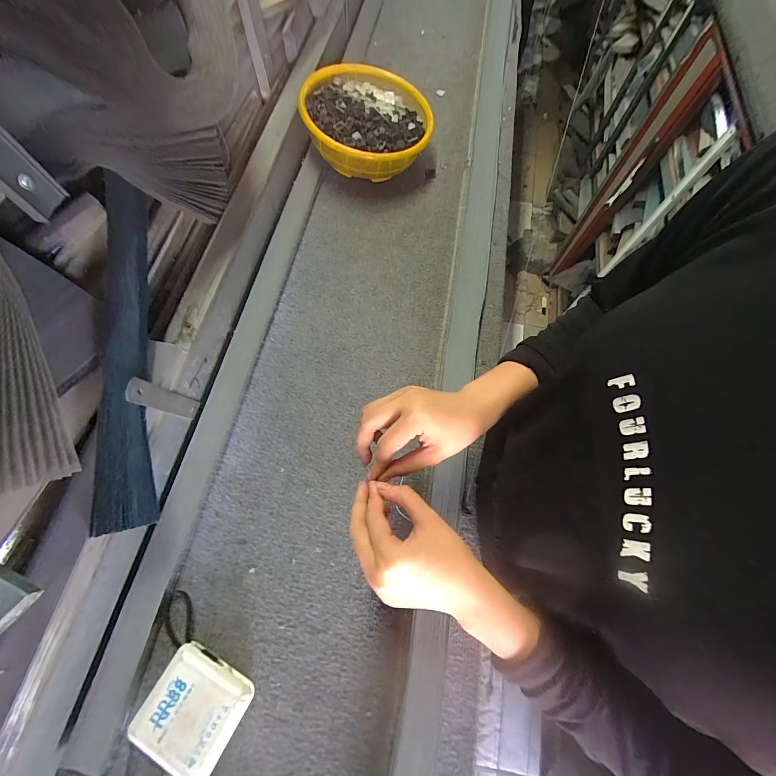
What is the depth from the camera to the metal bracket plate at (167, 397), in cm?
40.0
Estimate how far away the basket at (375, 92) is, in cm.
62.2
